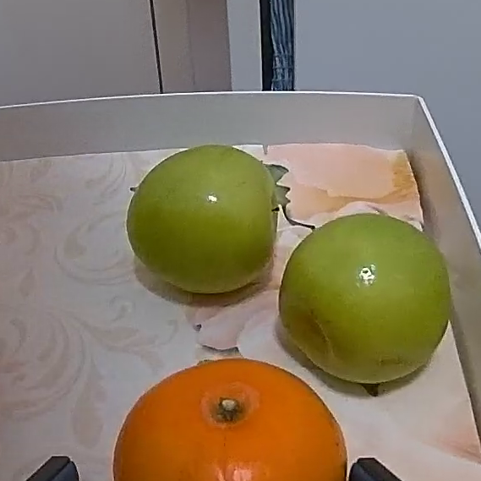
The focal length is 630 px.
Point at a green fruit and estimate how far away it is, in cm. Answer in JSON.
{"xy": [367, 283], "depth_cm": 17.2}
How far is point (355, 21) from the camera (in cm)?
31.6
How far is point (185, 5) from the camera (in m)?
1.048
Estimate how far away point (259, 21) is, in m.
0.324
